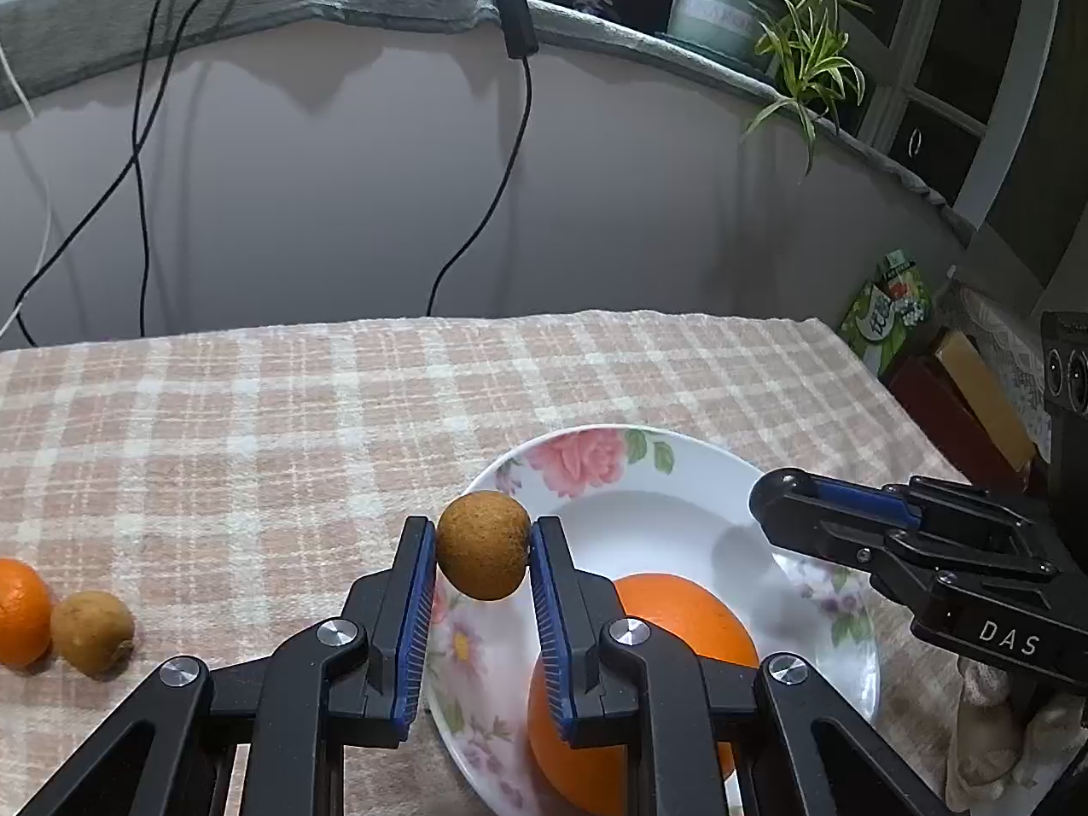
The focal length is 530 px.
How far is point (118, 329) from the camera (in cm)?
37.2
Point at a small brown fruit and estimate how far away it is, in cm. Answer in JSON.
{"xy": [483, 545], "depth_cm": 11.7}
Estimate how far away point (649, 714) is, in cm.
6.0
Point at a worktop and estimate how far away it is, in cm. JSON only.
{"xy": [255, 428], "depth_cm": 21.3}
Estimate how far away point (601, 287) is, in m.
0.527
